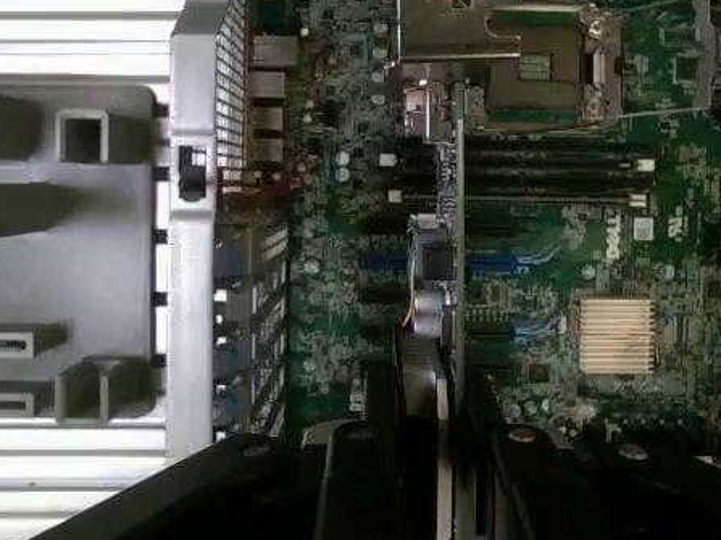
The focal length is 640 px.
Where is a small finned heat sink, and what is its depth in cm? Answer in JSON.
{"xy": [615, 334], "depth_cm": 37.1}
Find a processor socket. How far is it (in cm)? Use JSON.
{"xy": [555, 94], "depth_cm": 37.0}
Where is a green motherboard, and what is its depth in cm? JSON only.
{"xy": [673, 203], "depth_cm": 37.3}
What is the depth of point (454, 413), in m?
0.13
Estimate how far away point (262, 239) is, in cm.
29.1
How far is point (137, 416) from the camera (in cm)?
38.9
